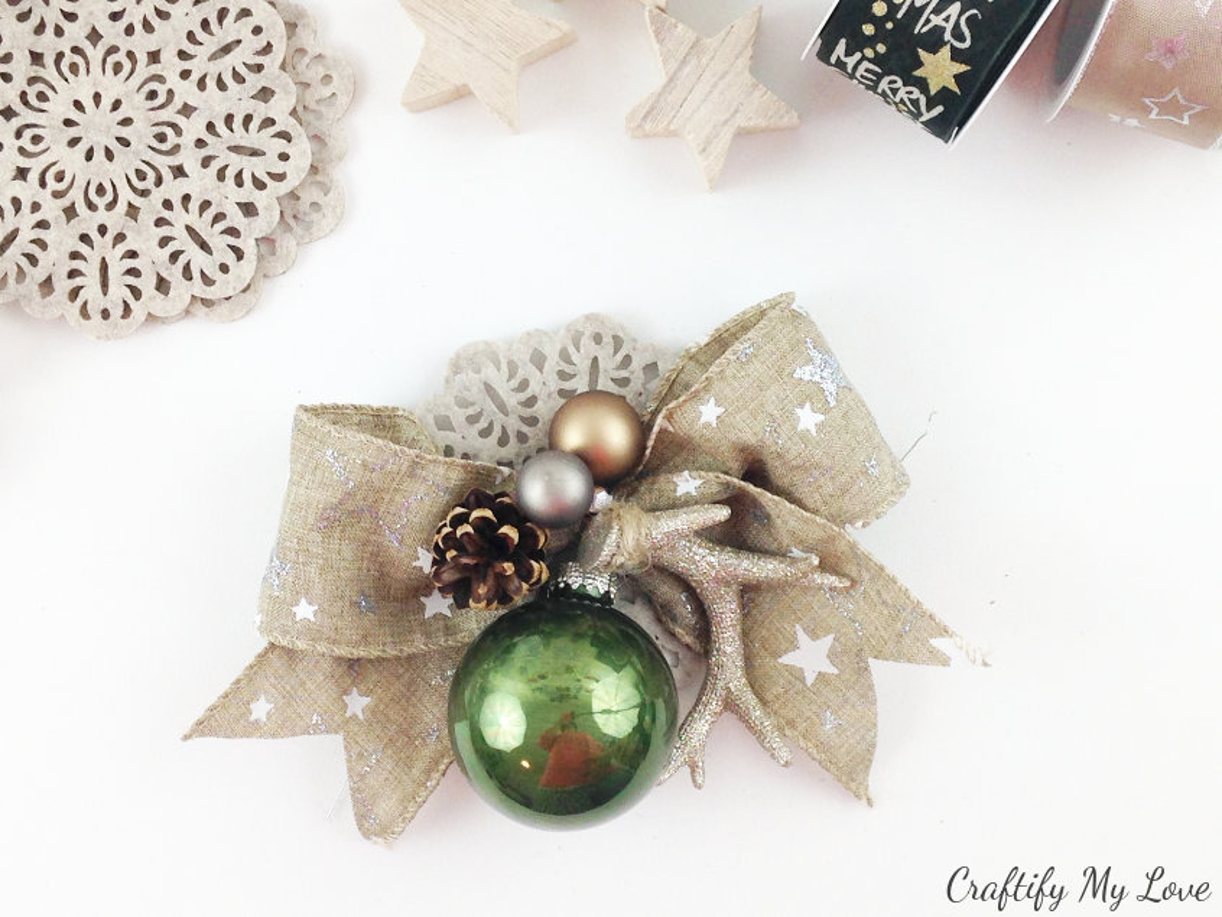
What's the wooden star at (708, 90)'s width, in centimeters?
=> around 4.6cm
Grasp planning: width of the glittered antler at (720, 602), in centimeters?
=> around 6.0cm
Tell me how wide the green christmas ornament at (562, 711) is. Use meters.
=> around 0.060m
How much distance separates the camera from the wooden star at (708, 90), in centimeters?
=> around 40.0cm
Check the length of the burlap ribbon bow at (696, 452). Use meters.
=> around 0.202m
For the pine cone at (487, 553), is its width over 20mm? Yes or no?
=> yes
